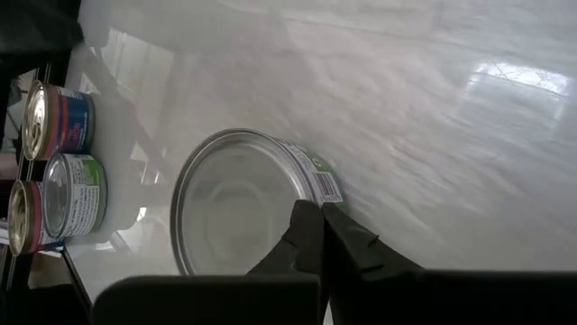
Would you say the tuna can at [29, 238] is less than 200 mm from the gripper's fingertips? no
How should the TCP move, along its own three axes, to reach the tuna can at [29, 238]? left by 297 mm, down by 131 mm and forward by 169 mm
